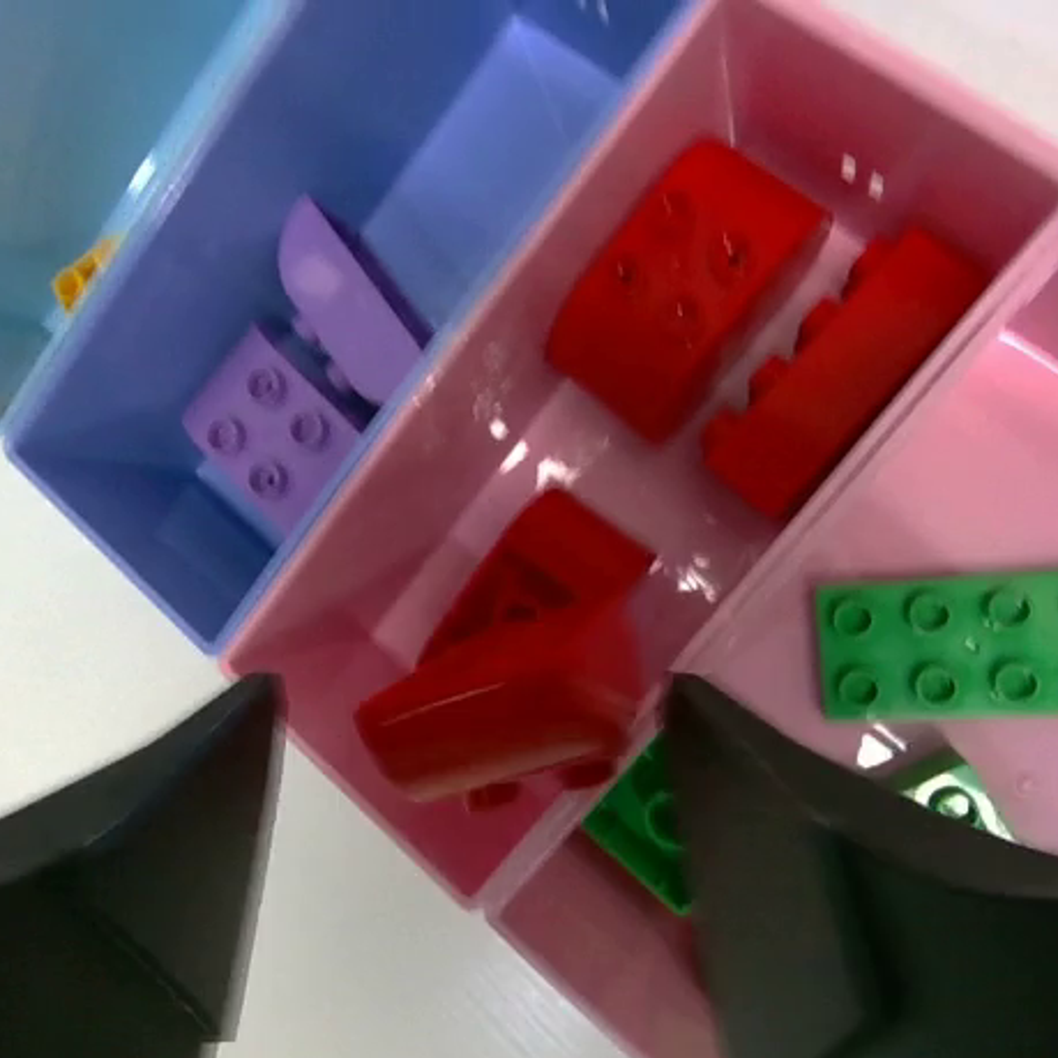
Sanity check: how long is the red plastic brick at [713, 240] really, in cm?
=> 5.8 cm.
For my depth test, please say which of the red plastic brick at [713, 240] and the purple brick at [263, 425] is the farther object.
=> The purple brick.
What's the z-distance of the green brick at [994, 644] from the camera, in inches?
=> 7.8 in.
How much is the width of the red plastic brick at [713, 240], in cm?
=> 3.4 cm.
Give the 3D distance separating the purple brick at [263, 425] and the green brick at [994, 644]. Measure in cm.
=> 17.5 cm.
